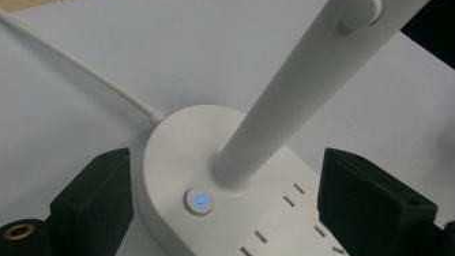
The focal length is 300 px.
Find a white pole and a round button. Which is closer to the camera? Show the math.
White pole: pixel (365, 12), depth ≈ 7.7 cm
Round button: pixel (199, 202), depth ≈ 15.4 cm
Depths: 7.7 < 15.4
Closer to the camera: white pole
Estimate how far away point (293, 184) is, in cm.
18.2
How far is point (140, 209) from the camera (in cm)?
16.9
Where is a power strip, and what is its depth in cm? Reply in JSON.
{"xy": [258, 253], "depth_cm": 15.1}
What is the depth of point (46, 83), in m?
0.20
